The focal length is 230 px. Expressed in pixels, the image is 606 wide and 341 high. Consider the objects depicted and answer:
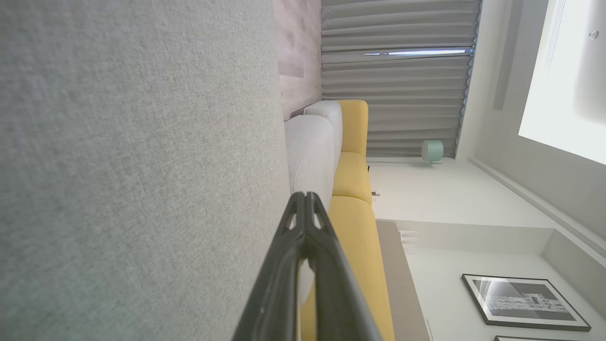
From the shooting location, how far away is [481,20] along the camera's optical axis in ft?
8.909

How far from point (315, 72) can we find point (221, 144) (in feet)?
9.623

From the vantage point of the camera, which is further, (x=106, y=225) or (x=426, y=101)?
(x=426, y=101)

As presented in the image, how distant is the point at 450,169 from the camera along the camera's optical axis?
304.9 cm

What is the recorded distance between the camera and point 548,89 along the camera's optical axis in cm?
218.9

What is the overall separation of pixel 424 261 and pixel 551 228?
3.403ft

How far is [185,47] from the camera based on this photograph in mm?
141

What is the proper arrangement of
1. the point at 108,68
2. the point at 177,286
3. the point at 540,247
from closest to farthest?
the point at 108,68 < the point at 177,286 < the point at 540,247

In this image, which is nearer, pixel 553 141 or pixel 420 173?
pixel 553 141

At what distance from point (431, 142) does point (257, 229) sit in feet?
10.820

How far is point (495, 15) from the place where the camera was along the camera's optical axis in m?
2.664

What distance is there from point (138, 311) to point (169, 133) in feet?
0.314

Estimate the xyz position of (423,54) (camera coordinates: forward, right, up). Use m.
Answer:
(3.031, 1.625, 1.688)

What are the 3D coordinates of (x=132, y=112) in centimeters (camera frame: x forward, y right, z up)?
(10.8, -8.1, 3.2)

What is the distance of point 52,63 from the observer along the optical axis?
0.252 feet

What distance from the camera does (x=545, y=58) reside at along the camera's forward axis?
211.9 cm

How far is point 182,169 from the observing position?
0.141 m

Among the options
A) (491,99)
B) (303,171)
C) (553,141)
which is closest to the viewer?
(303,171)

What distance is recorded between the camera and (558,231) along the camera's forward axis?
1.700 meters

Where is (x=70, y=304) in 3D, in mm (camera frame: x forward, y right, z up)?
(86, -92, -49)

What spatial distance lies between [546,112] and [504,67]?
85.4 centimetres

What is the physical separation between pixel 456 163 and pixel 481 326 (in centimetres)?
250.0

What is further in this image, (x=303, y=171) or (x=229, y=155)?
(x=303, y=171)
